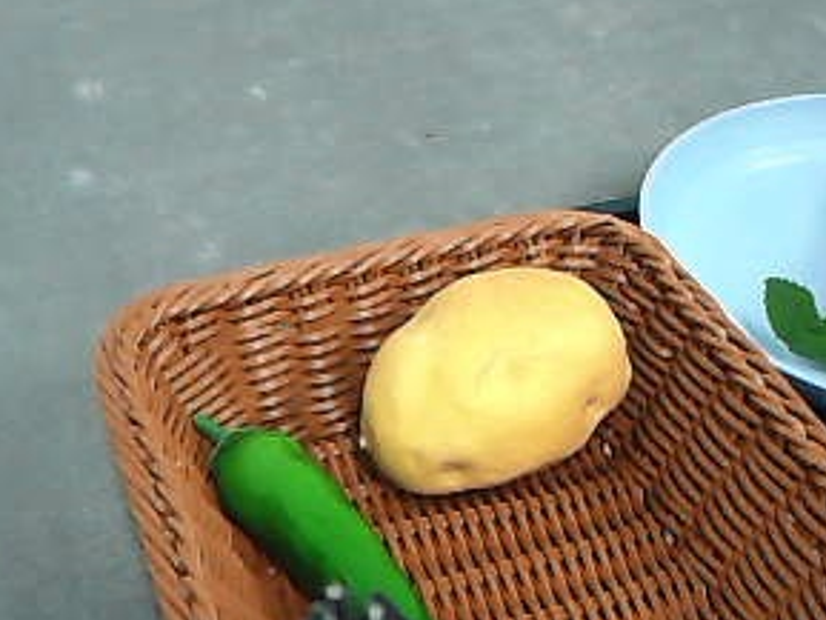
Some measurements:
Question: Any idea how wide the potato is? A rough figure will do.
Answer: 9 cm.

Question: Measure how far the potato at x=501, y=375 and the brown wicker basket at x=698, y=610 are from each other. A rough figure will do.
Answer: 9 cm.

